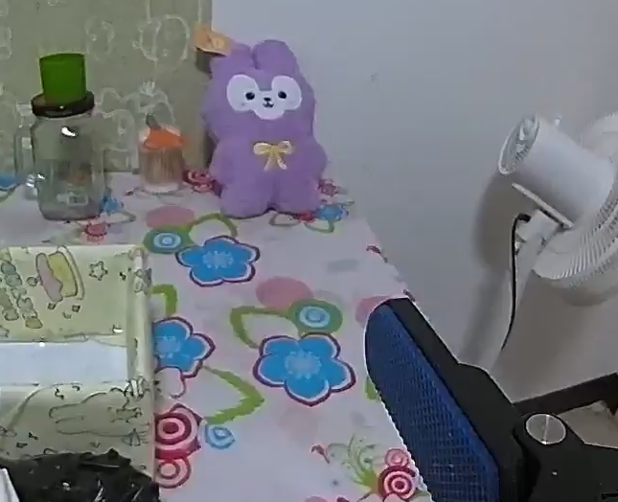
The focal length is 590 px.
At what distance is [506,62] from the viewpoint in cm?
84.1

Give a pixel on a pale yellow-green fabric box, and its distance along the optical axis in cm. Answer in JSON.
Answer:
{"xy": [32, 348], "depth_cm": 43.0}

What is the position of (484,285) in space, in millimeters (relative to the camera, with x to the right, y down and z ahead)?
(325, 72, 1054)

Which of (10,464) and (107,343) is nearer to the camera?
(10,464)

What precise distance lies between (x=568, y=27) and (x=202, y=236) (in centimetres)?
67.1

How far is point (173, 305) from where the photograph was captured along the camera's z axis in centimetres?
52.3

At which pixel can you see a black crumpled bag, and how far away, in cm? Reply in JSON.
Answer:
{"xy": [94, 487], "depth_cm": 29.0}

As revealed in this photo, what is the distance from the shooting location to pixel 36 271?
41.1 cm

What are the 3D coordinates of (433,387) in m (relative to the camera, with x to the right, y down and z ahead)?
(0.022, 0.023, 0.098)

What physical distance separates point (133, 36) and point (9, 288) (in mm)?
407

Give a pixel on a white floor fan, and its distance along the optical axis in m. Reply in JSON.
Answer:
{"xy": [594, 204], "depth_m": 0.755}

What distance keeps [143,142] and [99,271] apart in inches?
11.02

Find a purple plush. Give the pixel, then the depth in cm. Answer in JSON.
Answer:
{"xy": [263, 132], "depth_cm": 66.0}

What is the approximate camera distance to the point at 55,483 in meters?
0.28

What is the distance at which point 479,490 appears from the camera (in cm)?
8.2

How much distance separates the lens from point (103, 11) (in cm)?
65.3

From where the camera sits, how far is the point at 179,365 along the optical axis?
457 millimetres

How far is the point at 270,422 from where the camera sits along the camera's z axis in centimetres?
41.5

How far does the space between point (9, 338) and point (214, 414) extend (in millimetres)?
177

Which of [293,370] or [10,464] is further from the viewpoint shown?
[293,370]

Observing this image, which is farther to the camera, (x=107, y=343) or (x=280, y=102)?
(x=280, y=102)
